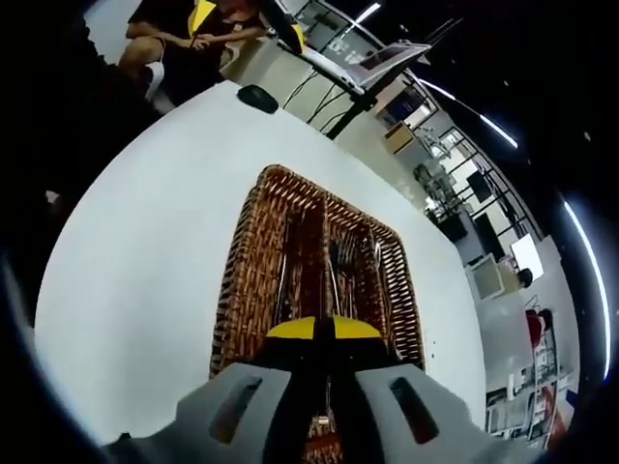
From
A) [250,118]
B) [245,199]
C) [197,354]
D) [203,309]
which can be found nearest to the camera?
[197,354]

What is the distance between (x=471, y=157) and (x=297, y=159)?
5760 millimetres

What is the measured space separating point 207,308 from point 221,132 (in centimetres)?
25.9

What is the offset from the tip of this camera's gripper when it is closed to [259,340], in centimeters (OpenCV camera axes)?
(-6.7, 5.1, 3.2)

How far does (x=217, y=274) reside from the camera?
172mm

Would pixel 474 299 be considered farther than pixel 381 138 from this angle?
No

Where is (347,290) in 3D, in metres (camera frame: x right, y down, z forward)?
(0.036, 0.087, 0.261)

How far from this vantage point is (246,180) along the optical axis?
25.8 centimetres

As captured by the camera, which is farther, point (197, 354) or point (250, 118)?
point (250, 118)

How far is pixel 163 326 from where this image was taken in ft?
0.37

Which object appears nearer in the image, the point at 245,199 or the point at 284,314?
the point at 284,314

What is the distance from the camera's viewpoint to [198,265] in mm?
165

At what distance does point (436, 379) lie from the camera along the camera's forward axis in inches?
11.01

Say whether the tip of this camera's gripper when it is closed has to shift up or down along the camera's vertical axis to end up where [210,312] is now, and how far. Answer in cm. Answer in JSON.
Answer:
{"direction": "down", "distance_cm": 2.2}

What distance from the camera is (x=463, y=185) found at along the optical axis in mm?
4216

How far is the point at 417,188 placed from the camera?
4242mm

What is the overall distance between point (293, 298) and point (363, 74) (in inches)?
23.36

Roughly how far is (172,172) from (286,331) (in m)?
0.22

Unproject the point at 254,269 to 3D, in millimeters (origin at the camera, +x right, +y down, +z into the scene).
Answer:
(-67, 45, 197)

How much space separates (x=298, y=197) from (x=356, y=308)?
0.17m

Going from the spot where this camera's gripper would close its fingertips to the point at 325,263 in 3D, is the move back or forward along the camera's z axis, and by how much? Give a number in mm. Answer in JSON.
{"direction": "forward", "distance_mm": 76}

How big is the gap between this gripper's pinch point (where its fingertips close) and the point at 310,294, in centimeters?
7.6

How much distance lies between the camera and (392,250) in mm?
337

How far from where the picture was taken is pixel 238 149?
0.912 ft

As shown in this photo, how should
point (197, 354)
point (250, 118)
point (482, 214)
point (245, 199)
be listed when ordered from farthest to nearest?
point (482, 214) → point (250, 118) → point (245, 199) → point (197, 354)

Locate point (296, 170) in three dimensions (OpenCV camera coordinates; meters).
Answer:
(-0.042, -0.095, 0.343)

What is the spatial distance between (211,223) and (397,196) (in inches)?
22.67
